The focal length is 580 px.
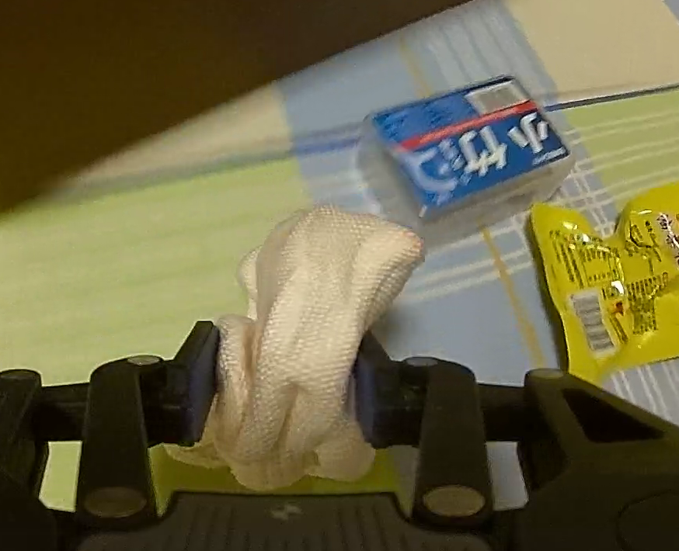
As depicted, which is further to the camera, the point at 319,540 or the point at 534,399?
the point at 534,399

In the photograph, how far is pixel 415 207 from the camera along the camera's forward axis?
0.215m

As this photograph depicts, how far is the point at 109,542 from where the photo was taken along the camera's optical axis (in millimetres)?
55

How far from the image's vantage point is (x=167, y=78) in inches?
8.09

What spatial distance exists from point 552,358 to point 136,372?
17.7cm

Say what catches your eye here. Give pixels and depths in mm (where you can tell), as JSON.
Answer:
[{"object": "yellow foil pouch", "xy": [639, 278], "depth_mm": 229}, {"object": "blue-labelled clear plastic case", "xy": [467, 157]}, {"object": "white knitted cloth", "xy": [309, 316], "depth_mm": 129}]

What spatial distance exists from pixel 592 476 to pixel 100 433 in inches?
2.64

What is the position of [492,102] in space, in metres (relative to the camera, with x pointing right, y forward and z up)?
(0.067, 0.235, 0.072)

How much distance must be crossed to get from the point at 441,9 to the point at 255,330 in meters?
0.229

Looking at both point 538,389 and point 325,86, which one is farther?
point 325,86

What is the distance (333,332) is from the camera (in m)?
0.127

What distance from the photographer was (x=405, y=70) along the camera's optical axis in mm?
270

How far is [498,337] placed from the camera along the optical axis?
22.6cm

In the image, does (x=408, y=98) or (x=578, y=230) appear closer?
(x=578, y=230)

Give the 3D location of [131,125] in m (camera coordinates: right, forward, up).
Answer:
(-0.083, 0.217, 0.059)

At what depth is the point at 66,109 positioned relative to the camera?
0.184 m

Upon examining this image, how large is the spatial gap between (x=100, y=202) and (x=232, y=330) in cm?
12.0

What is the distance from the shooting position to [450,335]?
0.224 meters
